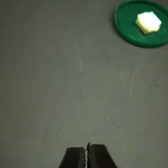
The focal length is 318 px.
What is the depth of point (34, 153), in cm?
32.4
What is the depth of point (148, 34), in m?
0.428
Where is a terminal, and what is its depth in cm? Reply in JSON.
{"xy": [147, 21], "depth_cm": 42.6}
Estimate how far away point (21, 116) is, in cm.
34.4
